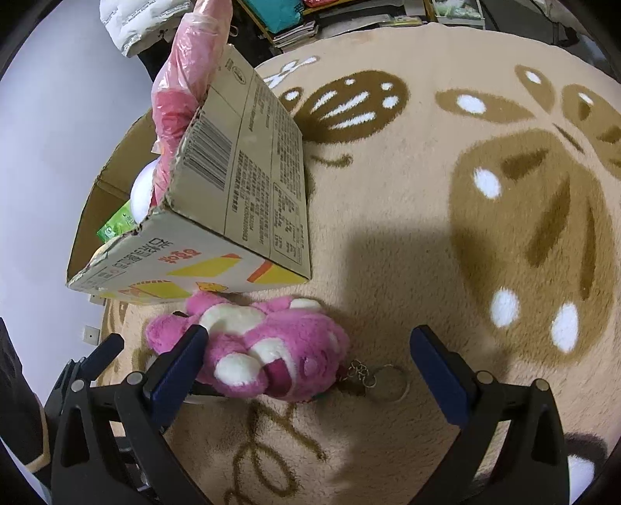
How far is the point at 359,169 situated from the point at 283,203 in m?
0.066

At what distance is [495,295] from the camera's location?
0.100m

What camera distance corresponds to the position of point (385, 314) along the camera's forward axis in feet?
0.414

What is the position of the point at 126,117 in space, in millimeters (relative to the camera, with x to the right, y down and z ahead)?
(-878, -672, 744)

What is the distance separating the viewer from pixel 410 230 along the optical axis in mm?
134

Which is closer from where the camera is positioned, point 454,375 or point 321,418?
point 454,375

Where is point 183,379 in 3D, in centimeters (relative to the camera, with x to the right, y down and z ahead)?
(-5.0, 4.9, 7.7)

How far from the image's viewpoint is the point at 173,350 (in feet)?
0.269

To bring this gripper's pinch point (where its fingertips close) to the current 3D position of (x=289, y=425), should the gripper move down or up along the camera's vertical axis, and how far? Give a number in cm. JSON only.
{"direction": "down", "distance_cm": 7.1}

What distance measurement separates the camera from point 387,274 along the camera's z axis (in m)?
0.133

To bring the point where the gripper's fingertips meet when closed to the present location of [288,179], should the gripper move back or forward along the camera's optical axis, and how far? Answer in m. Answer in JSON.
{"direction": "forward", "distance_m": 0.025}

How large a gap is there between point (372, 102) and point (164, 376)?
24.4 cm

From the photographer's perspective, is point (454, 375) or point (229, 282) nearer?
point (454, 375)

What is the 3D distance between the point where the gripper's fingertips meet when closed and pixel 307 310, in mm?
11

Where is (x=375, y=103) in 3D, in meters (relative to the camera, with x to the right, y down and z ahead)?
(0.060, -0.140, 0.179)

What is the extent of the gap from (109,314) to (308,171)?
1.399 feet

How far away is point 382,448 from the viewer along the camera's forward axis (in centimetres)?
9.8

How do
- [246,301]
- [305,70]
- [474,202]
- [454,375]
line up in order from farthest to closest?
[305,70]
[246,301]
[474,202]
[454,375]

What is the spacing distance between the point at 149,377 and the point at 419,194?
0.170 m

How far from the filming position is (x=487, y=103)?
0.423 feet

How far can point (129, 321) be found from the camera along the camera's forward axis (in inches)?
9.80

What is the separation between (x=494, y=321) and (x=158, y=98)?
0.194m

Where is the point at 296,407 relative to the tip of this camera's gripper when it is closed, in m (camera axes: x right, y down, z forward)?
(-0.009, 0.057, 0.000)

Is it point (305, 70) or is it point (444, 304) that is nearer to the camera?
point (444, 304)

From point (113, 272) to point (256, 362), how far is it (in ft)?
0.345

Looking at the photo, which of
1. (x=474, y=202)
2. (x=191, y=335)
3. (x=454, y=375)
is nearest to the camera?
(x=454, y=375)

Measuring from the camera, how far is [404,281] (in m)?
0.127
